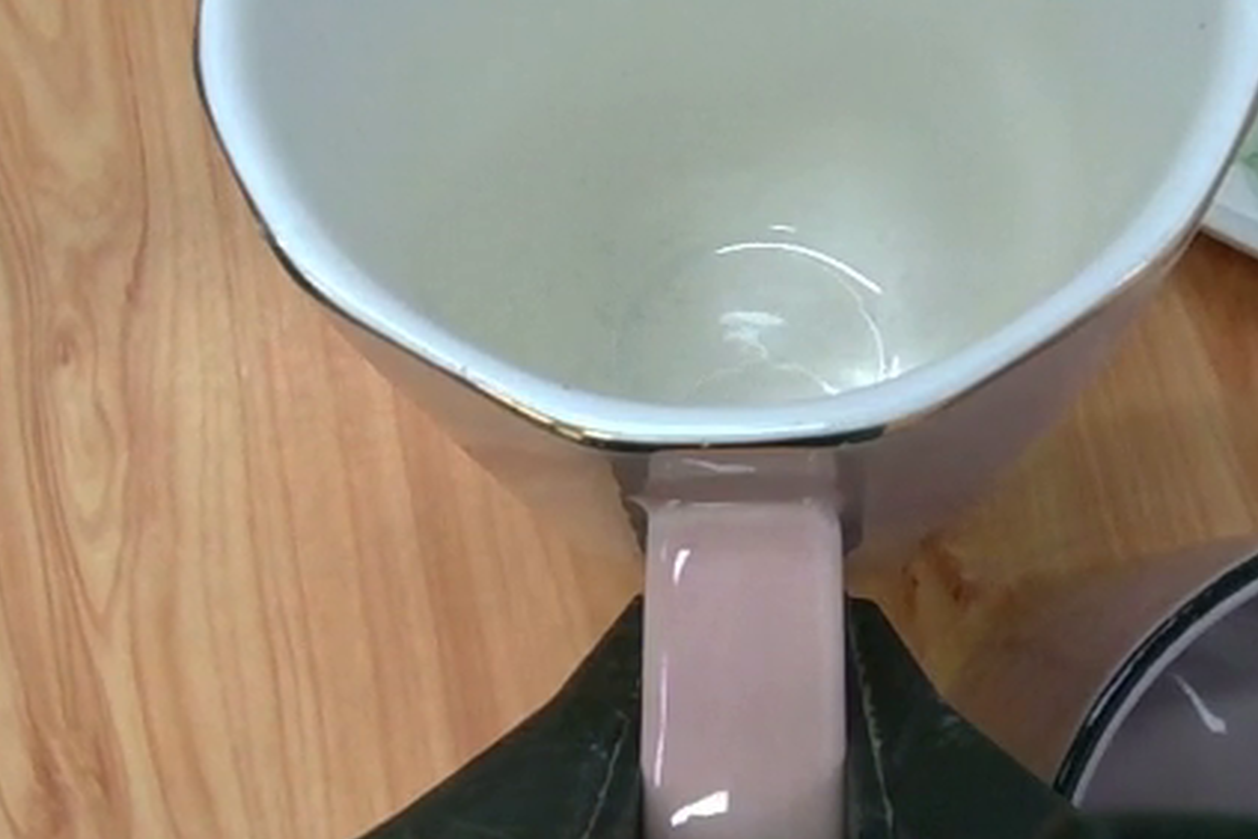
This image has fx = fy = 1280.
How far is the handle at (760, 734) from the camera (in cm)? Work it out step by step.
True span ~ 1.6 cm
Opposite edges: (643, 734), (843, 734)
Span in pixels = 843 - 643 = 200 px
Distance = focal length * true span / span in pixels = 1280 * 1.6 / 200 = 10.2 cm
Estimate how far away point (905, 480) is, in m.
0.106
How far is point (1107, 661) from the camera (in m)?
0.148
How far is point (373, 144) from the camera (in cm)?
11.4
